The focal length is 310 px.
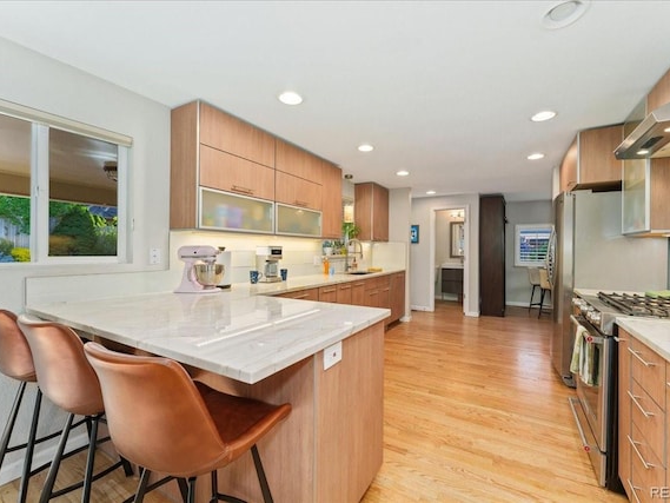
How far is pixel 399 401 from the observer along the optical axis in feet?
8.14

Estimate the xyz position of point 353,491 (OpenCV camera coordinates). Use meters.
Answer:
(0.09, 1.06, 1.38)

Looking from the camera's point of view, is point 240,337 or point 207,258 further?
point 207,258

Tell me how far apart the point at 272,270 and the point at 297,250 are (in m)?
0.78

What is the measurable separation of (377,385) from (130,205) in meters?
2.04

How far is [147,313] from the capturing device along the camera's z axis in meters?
1.57

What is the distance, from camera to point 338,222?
4030 mm

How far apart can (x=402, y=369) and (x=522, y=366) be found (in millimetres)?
1265

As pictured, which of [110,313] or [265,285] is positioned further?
[265,285]

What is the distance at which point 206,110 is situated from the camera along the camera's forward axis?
92.7 inches

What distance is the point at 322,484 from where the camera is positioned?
1.16m

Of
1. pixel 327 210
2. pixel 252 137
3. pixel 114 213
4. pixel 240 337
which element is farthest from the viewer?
pixel 327 210

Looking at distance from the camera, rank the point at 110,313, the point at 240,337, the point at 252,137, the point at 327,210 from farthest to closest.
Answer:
the point at 327,210 > the point at 252,137 > the point at 110,313 > the point at 240,337

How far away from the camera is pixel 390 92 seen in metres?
2.09

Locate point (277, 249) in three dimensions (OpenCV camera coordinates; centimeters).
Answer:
(-58, -2, 322)

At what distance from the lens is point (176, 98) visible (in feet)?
7.52

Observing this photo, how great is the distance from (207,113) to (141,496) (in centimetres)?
226

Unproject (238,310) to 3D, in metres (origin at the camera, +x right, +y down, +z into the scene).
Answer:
(-0.50, 0.31, 1.66)

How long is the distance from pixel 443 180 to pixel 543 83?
2.80 m

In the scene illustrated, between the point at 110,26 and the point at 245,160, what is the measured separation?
1.21m

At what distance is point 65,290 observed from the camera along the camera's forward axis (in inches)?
75.2

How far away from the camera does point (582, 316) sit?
6.39 ft

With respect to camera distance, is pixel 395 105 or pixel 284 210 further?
pixel 284 210
